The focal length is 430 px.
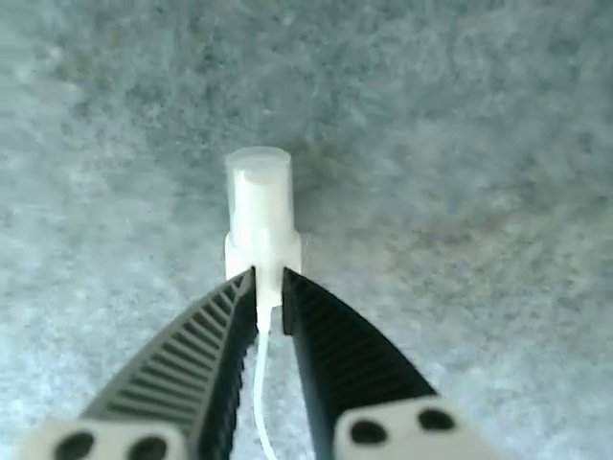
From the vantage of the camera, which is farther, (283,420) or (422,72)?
(283,420)

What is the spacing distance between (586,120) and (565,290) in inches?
2.51

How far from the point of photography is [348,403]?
84mm

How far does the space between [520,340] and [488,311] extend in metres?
0.02

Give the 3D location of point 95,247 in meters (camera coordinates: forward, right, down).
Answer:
(0.154, -0.074, 0.005)

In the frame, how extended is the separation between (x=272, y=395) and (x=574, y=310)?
12.3 cm

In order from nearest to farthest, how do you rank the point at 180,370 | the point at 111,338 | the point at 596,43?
1. the point at 180,370
2. the point at 596,43
3. the point at 111,338

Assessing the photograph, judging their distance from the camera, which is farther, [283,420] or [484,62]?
[283,420]

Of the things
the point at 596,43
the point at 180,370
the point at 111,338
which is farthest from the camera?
the point at 111,338

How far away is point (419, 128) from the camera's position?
0.14 meters

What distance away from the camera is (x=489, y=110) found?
13.7cm

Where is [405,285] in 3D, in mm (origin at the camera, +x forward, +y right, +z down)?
(160, 37, 19)

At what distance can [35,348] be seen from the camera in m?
0.17

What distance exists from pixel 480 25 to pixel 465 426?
11.1cm

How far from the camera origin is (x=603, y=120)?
0.455 feet

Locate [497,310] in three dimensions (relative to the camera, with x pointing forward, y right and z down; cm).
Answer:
(16.6, 7.4, 3.0)

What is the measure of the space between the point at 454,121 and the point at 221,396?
106 mm

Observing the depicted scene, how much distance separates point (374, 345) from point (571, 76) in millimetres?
105

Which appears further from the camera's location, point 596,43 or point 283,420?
point 283,420

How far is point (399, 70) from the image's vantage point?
0.434 feet

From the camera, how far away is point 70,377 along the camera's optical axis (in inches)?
6.91

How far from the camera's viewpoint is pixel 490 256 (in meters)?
0.16

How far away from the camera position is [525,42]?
13.0 cm
